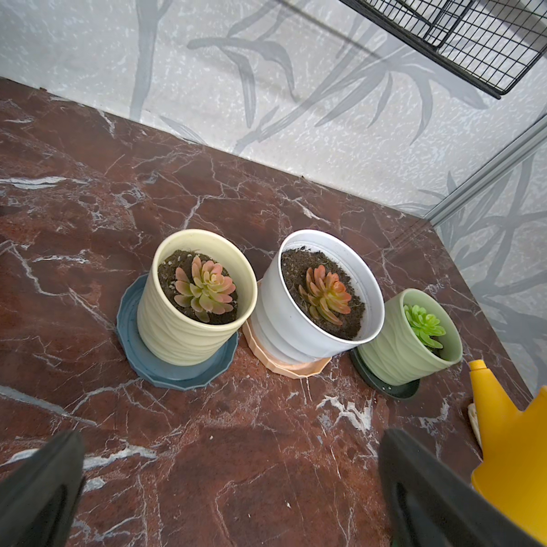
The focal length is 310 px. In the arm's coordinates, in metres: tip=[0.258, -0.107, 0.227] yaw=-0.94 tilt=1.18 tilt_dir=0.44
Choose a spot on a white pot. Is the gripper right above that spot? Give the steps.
White pot: at (183, 340)
Going straight down, the gripper lands at: (118, 499)
Error right in the image ~ 0.023 m
Error up in the image ~ 0.106 m
Image right, in the arm's axes = (cos(yaw), sin(yaw)) = (cos(-0.94), sin(-0.94)) = (0.590, -0.808)
Image up, in the arm's axes = (-sin(yaw), cos(yaw)) = (0.808, 0.590)
Move = error right * image right + error up * image up = 0.023 * (0.590, -0.808) + 0.106 * (0.808, 0.590) = (0.099, 0.044) m
Goal = tip + move = (0.258, -0.107) + (0.099, 0.044) = (0.357, -0.063) m
Distance to move = sqrt(0.099**2 + 0.044**2) = 0.108 m
Lined up (within 0.02 m)? 0.108 >= 0.02, so no
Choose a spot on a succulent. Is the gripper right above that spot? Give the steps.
Succulent: at (326, 295)
Going straight down, the gripper lands at: (118, 499)
Error right in the image ~ 0.169 m
Error up in the image ~ 0.170 m
Image right, in the arm's axes = (cos(yaw), sin(yaw)) = (cos(-0.94), sin(-0.94)) = (0.590, -0.808)
Image up, in the arm's axes = (-sin(yaw), cos(yaw)) = (0.808, 0.590)
Move = error right * image right + error up * image up = 0.169 * (0.590, -0.808) + 0.170 * (0.808, 0.590) = (0.237, -0.036) m
Goal = tip + move = (0.258, -0.107) + (0.237, -0.036) = (0.495, -0.143) m
Distance to move = sqrt(0.237**2 + (-0.036)**2) = 0.240 m
Lined up (within 0.02 m)? 0.240 >= 0.02, so no
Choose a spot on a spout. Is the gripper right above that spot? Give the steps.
Spout: at (496, 409)
Going straight down, the gripper lands at: (118, 499)
Error right in the image ~ 0.360 m
Error up in the image ~ 0.075 m
Image right, in the arm's axes = (cos(yaw), sin(yaw)) = (cos(-0.94), sin(-0.94)) = (0.590, -0.808)
Image up, in the arm's axes = (-sin(yaw), cos(yaw)) = (0.808, 0.590)
Move = error right * image right + error up * image up = 0.360 * (0.590, -0.808) + 0.075 * (0.808, 0.590) = (0.273, -0.247) m
Goal = tip + move = (0.258, -0.107) + (0.273, -0.247) = (0.531, -0.354) m
Distance to move = sqrt(0.273**2 + (-0.247)**2) = 0.368 m
Lined up (within 0.02 m)? 0.368 >= 0.02, so no
